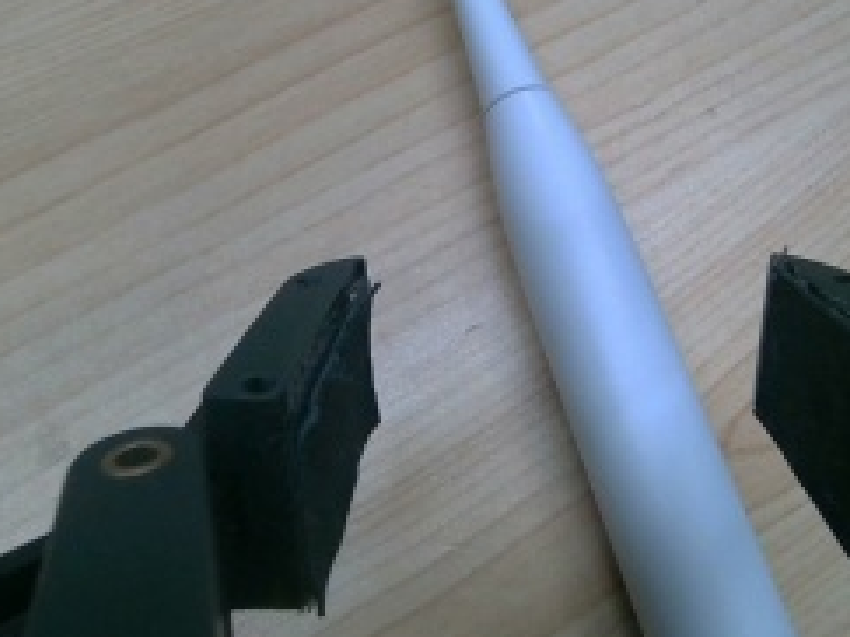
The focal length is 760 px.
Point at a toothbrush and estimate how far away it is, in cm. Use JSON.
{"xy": [701, 582], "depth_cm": 13.0}
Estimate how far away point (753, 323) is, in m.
0.166
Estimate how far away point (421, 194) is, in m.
0.171
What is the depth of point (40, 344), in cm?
15.5
